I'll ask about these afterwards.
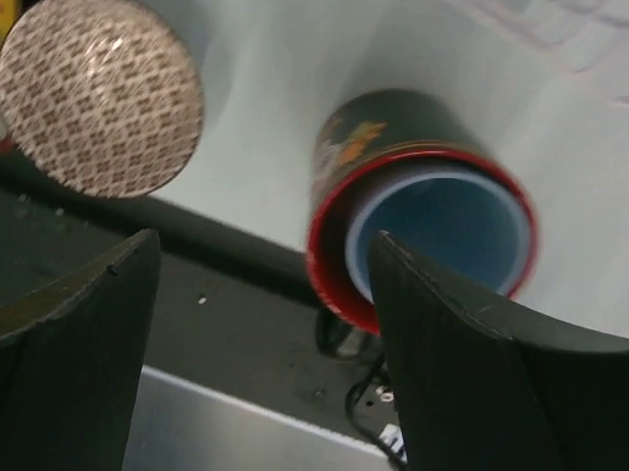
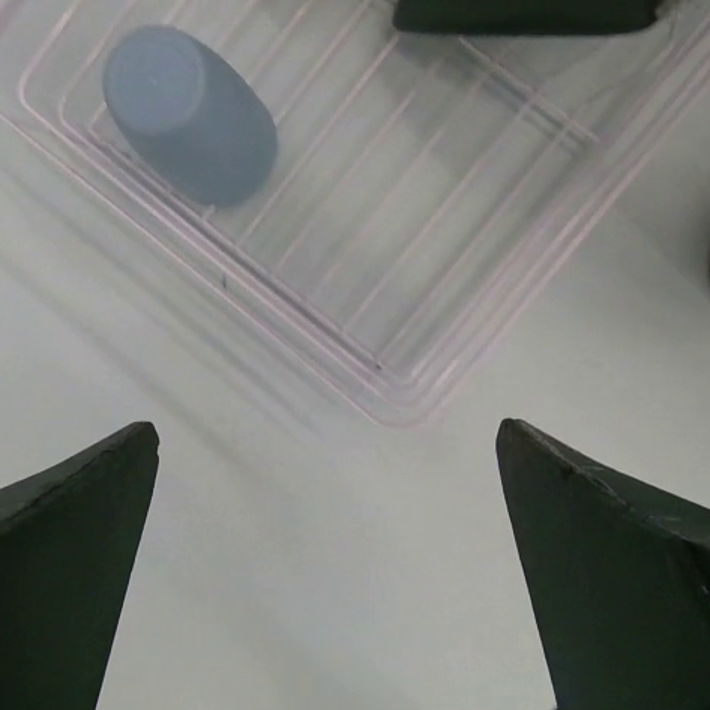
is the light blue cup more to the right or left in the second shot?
left
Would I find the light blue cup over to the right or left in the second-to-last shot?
right
